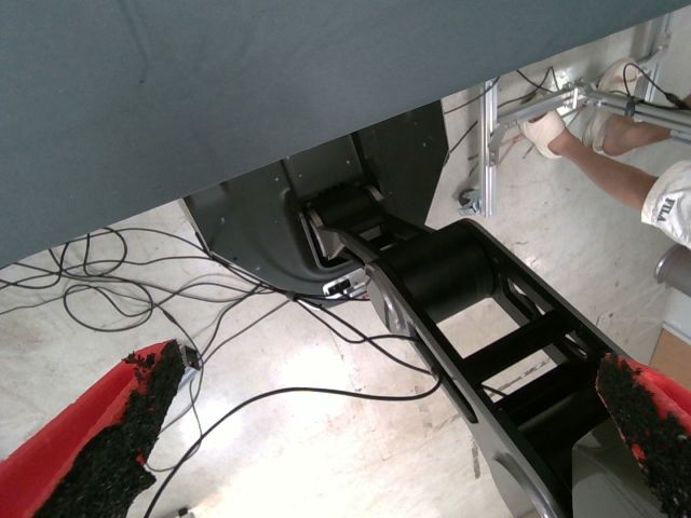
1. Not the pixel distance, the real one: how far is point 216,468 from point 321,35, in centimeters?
Just about 177.9 centimeters.
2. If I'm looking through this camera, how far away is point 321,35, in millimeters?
Looks like 245 millimeters.
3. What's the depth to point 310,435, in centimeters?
178.9 centimeters or so.
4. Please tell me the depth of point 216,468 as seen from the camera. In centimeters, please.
The camera is 165.9 centimeters from point 216,468.
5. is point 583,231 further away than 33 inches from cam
Yep
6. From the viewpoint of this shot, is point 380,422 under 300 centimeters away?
Yep
